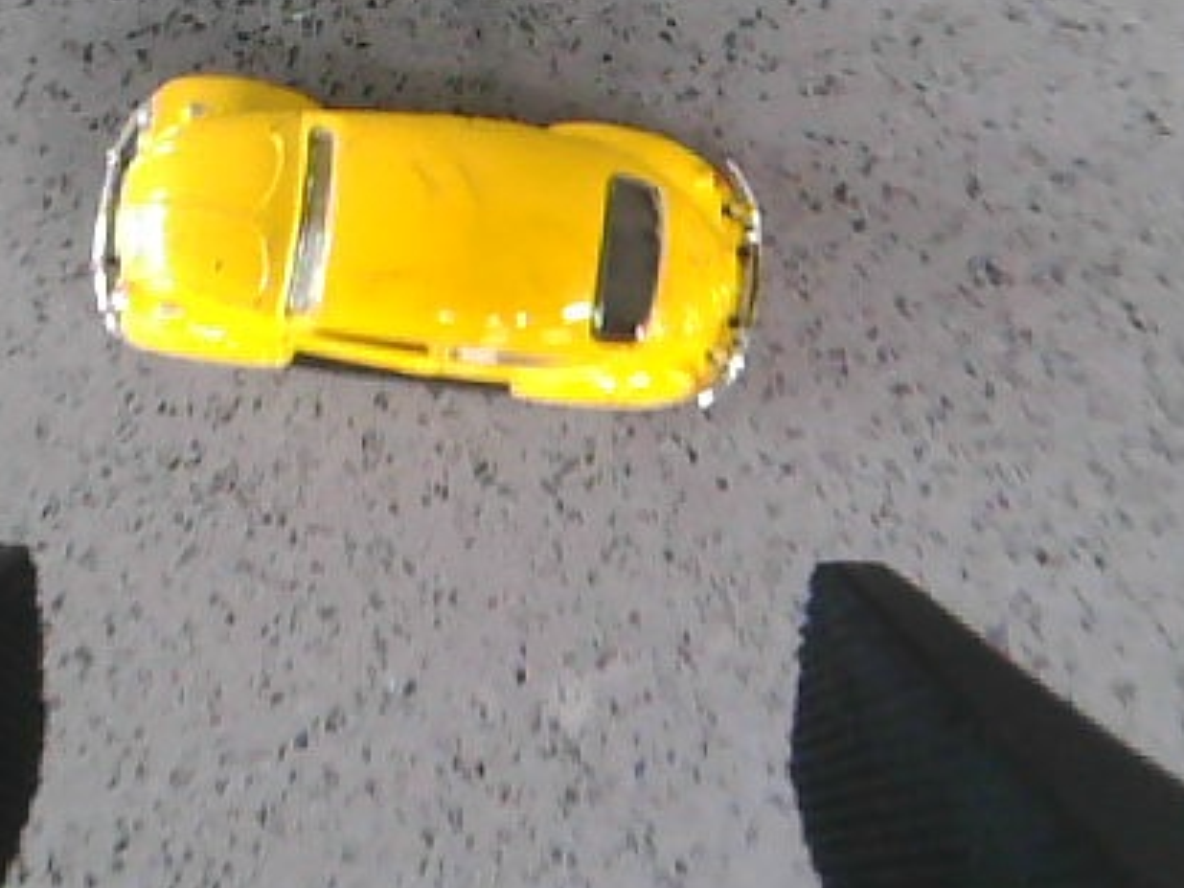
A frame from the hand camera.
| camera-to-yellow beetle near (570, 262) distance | 0.220 meters. |
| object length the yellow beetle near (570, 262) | 0.112 meters. |
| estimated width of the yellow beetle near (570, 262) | 0.042 meters. |
